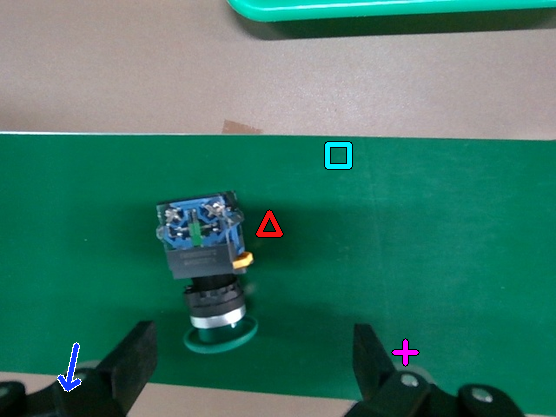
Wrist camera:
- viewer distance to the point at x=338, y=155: 6.8 inches
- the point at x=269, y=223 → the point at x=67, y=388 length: 4.4 inches
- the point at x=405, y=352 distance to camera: 7.3 inches
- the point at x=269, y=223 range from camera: 7.2 inches
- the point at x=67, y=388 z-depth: 3.9 inches
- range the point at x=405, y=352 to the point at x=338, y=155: 4.5 inches
